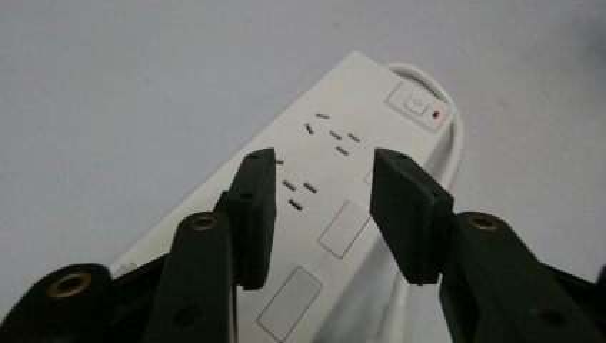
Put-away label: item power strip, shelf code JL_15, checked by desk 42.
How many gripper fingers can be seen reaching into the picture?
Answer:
There are two gripper fingers.
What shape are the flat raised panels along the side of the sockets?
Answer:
They are rectangular.
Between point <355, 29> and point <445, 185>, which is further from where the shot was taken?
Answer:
point <355, 29>
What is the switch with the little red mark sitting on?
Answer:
It is on the white power strip.
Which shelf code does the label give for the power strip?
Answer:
The shelf code is JL_15.
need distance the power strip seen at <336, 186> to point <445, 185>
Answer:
roughly 78 millimetres
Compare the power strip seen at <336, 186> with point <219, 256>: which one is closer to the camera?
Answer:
point <219, 256>
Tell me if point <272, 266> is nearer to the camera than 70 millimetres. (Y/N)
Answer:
N
